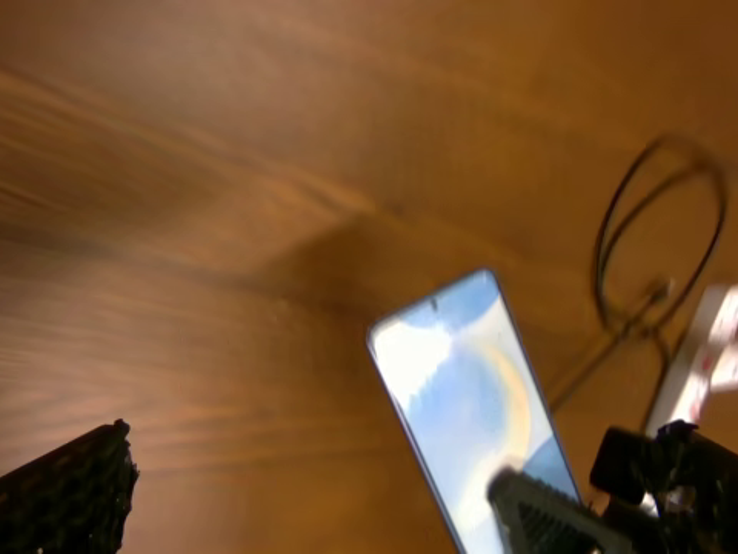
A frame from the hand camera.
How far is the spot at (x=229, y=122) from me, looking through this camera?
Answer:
Roughly 0.272 m.
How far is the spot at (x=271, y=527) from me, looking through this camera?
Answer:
Roughly 0.392 m.
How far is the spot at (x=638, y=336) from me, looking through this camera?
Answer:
Roughly 0.531 m.
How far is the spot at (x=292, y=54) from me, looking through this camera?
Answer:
Roughly 0.274 m.
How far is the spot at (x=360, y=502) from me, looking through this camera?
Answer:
Roughly 0.428 m.
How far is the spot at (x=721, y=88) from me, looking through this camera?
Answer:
Roughly 0.449 m.
